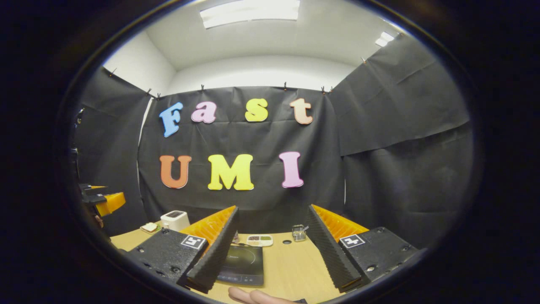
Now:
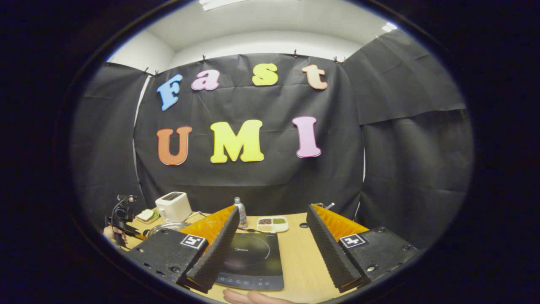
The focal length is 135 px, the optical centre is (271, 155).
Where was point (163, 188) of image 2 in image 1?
[164, 206]
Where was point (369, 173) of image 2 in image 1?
[349, 198]
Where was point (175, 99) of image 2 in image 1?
[176, 127]
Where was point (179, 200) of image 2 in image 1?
[181, 218]
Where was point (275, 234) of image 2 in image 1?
[261, 248]
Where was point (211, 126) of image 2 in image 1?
[209, 158]
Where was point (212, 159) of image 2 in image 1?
[209, 186]
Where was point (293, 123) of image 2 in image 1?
[280, 158]
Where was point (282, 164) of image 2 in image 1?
[269, 193]
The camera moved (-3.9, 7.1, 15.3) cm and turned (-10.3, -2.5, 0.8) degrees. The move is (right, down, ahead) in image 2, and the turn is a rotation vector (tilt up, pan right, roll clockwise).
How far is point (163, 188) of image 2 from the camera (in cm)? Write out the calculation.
Same point in image 1: (164, 206)
Lens distortion: too large to triangulate
Depth ≈ 71.1 cm
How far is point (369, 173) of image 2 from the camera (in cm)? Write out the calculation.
Same point in image 1: (349, 198)
Lens distortion: too large to triangulate
Depth ≈ 76.3 cm
